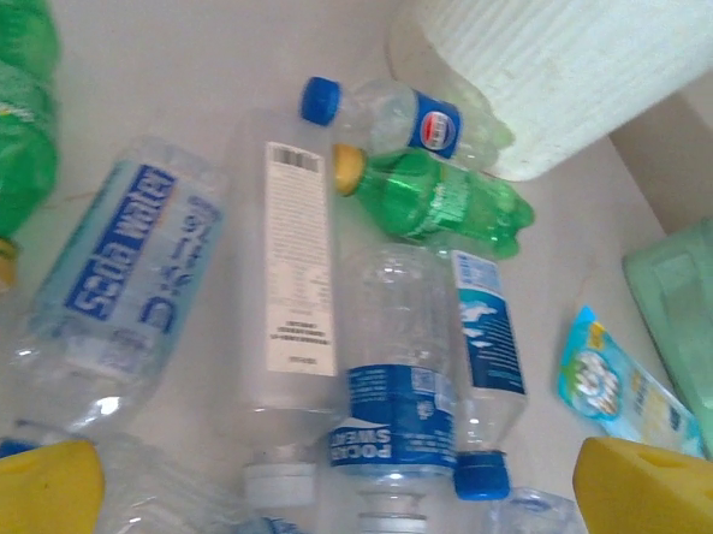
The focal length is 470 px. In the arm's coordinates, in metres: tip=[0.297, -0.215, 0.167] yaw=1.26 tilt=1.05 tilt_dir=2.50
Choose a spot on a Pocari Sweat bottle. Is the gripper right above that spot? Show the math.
Pocari Sweat bottle: at (400, 403)
Going straight down, the gripper lands at: (206, 503)
Gap right in the picture ≈ 0.084 m
Gap up in the picture ≈ 0.046 m
Picture right, in the arm's axes = (cos(yaw), sin(yaw)) = (cos(1.26), sin(1.26)) = (0.306, 0.952)
Picture up, in the arm's axes = (-sin(yaw), cos(yaw)) = (-0.952, 0.306)
Move = gap right × picture right + gap up × picture up = 0.084 × (0.306, 0.952) + 0.046 × (-0.952, 0.306) = (-0.018, 0.094) m
Goal = tip + move = (0.297, -0.215) + (-0.018, 0.094) = (0.279, -0.121) m
Distance to move = √((-0.018)² + 0.094²) = 0.096 m
Lined up (within 0.02 m)? 0.096 ≥ 0.02, so no
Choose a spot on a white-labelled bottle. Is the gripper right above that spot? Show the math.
White-labelled bottle: at (295, 295)
Going straight down, the gripper lands at: (206, 503)
Gap right in the picture ≈ 0.029 m
Gap up in the picture ≈ 0.089 m
Picture right, in the arm's axes = (cos(yaw), sin(yaw)) = (cos(1.26), sin(1.26)) = (0.306, 0.952)
Picture up, in the arm's axes = (-sin(yaw), cos(yaw)) = (-0.952, 0.306)
Move = gap right × picture right + gap up × picture up = 0.029 × (0.306, 0.952) + 0.089 × (-0.952, 0.306) = (-0.076, 0.055) m
Goal = tip + move = (0.297, -0.215) + (-0.076, 0.055) = (0.221, -0.160) m
Distance to move = √((-0.076)² + 0.055²) = 0.094 m
Lined up (within 0.02 m)? 0.094 ≥ 0.02, so no
